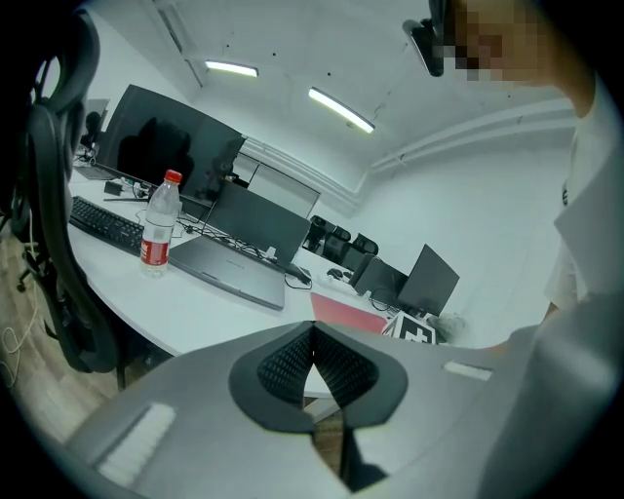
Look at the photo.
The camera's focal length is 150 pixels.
The spot at (288,121) is how far from the camera, in m? Reply in plain English.
2.81 meters from the camera.
Along the viewing direction, how far away is the mat near (346,310), in m? Reply in plain English.
Its depth is about 0.58 meters.
How much further away from here is the spot at (347,211) than the spot at (339,359), in m? Reply in plain English.
It's 3.71 meters deeper.
Tell me how far into the scene the spot at (370,128) sits, measured from the camera. Give it in m. Reply in plain English.
The depth is 1.81 meters.
